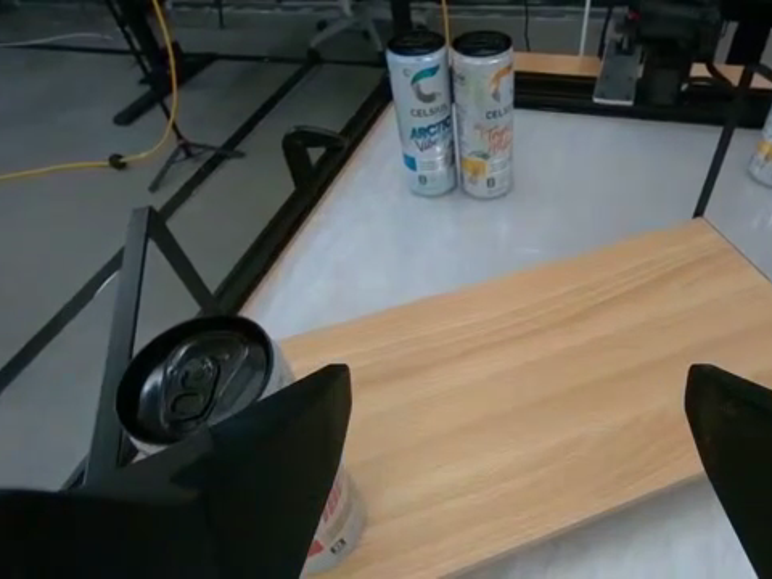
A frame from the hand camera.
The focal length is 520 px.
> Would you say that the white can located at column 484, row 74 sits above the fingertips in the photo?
Yes.
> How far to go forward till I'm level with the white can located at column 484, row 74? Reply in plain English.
Approximately 40.9cm.
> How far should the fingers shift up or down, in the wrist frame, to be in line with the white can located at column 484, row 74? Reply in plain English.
8.3cm up relative to the gripper axis.
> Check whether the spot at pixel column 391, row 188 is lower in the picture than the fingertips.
No.
